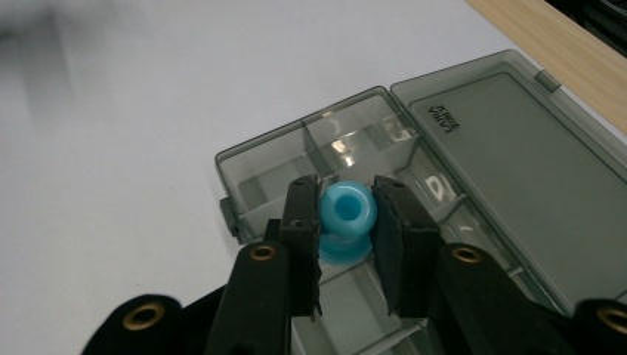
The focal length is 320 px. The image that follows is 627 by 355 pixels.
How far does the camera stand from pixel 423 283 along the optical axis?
74mm

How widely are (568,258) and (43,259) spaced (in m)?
0.36

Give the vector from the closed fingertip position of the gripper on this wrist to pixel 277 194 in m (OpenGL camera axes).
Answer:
(-0.035, -0.006, -0.128)

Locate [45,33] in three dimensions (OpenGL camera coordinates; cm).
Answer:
(-29.6, 15.9, -35.3)

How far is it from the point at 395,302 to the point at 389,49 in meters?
0.27

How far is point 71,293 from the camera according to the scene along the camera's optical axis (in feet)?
0.72

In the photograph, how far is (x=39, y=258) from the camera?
9.23 inches

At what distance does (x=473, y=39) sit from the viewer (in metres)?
0.30

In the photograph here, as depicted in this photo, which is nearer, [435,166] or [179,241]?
[435,166]

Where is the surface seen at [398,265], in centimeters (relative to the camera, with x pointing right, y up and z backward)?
(2.0, -2.1, -7.5)

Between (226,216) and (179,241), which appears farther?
(179,241)

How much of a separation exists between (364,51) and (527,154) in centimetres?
16.4

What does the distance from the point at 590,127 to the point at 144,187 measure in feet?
1.14

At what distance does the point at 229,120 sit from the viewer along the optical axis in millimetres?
278

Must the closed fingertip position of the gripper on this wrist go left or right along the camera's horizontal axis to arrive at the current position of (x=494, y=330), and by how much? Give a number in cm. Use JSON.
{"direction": "right", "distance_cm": 1.9}

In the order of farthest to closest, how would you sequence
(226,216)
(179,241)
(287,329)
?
(179,241) > (226,216) > (287,329)

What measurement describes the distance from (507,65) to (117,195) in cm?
33.9

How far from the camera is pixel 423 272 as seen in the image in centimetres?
7.4

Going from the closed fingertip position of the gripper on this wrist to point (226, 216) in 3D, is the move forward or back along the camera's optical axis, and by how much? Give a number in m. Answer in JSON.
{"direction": "forward", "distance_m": 0.092}

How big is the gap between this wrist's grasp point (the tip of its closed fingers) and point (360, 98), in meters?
0.14

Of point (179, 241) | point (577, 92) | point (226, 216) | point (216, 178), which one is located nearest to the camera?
point (226, 216)

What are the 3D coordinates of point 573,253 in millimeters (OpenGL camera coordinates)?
(164, -48, -201)

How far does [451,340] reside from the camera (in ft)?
0.20

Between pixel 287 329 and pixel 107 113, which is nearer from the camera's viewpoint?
pixel 287 329

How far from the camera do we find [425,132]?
0.22 m

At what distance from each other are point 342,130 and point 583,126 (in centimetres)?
18.3

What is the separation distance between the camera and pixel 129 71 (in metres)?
0.32
